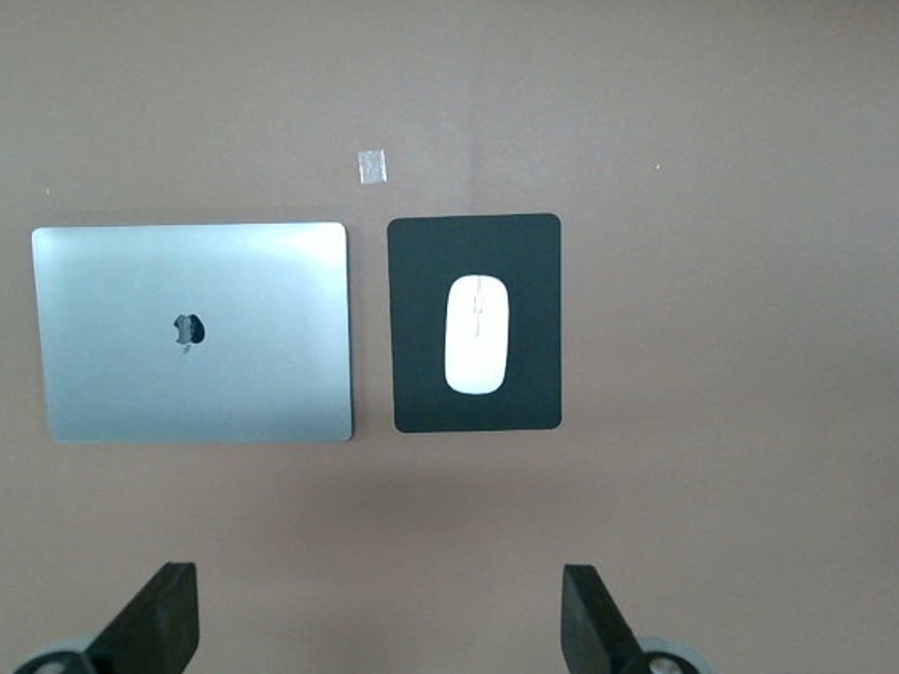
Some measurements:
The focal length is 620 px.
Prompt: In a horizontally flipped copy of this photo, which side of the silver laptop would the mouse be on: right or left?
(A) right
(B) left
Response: (B) left

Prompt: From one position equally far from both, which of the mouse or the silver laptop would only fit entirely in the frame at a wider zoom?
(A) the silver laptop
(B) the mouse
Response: (A) the silver laptop

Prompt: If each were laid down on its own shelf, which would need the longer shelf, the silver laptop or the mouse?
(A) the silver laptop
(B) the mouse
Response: (A) the silver laptop

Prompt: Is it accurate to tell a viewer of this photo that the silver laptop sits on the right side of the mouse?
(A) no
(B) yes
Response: (A) no

